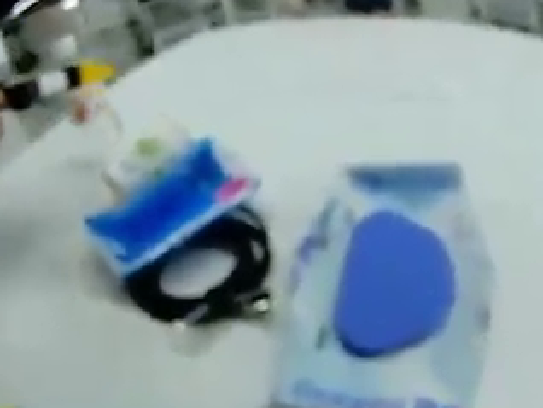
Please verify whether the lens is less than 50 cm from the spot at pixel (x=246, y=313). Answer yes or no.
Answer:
Yes
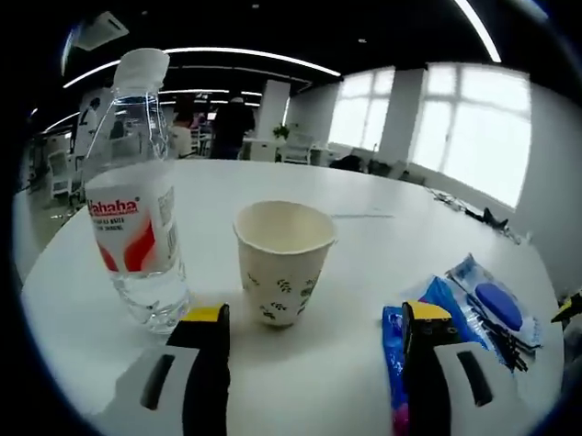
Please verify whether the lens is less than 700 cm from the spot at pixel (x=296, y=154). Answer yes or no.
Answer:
Yes
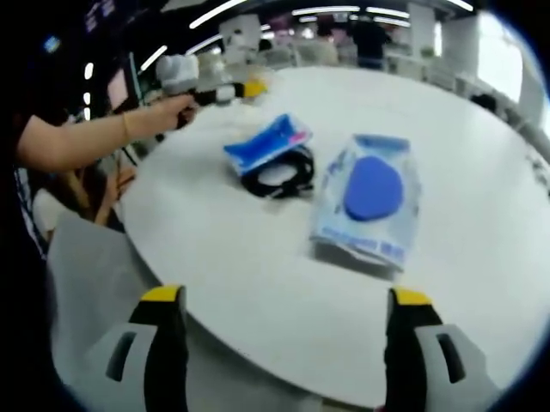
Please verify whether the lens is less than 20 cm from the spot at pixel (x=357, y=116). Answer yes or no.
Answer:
No
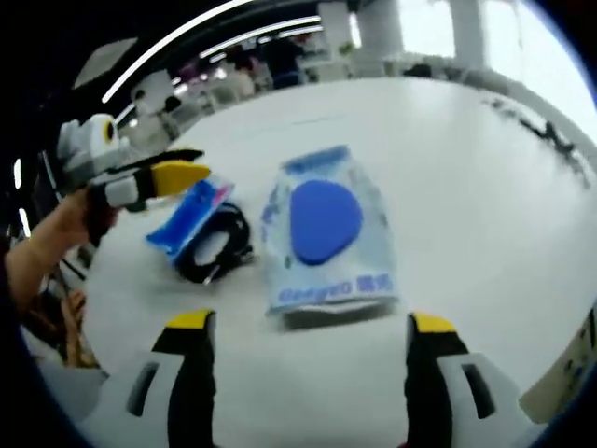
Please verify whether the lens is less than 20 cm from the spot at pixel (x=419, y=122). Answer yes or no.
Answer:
No
